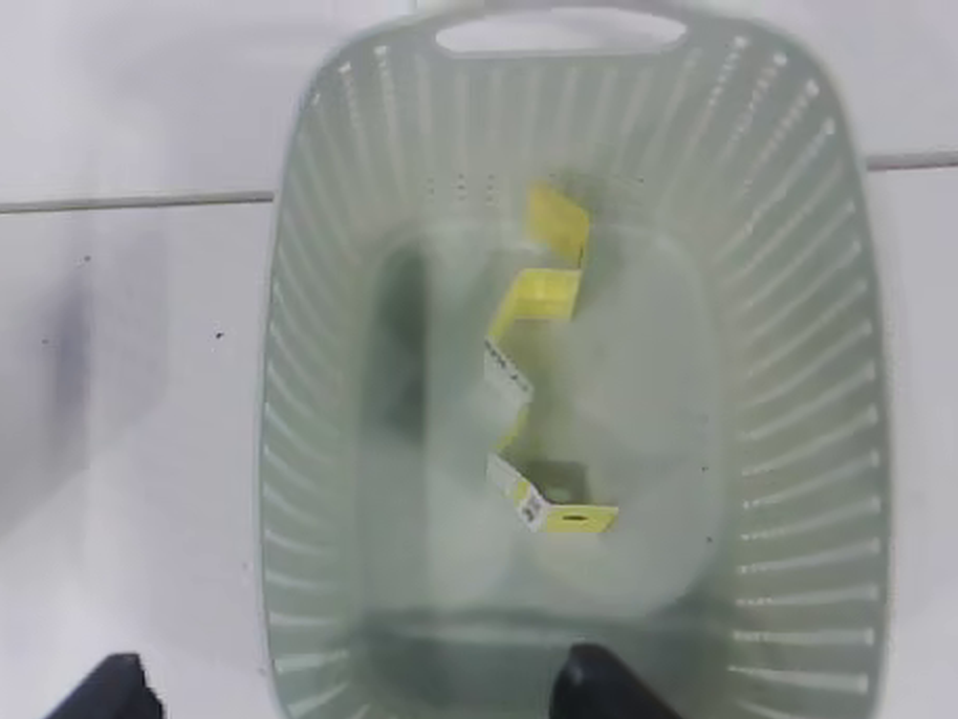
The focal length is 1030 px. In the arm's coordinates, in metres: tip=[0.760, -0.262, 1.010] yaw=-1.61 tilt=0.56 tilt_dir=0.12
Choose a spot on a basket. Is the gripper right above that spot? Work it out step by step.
Basket: pixel (332, 315)
Where the gripper would land: (398, 625)
Gap right in the picture: about -0.020 m
Gap up in the picture: about 0.100 m
Picture right, in the arm's axes = (cos(yaw), sin(yaw)) = (cos(-1.61), sin(-1.61)) = (-0.039, -0.999)
Picture up, in the arm's axes = (-sin(yaw), cos(yaw)) = (0.999, -0.039)
Move = gap right * picture right + gap up * picture up = -0.020 * (-0.039, -0.999) + 0.100 * (0.999, -0.039) = (0.101, 0.016) m
New position = tip + move = (0.760, -0.262) + (0.101, 0.016) = (0.861, -0.246) m
Length of the move = sqrt(0.101^2 + 0.016^2) = 0.102 m
Lined up (within 0.02 m)? 0.102 >= 0.02, so no
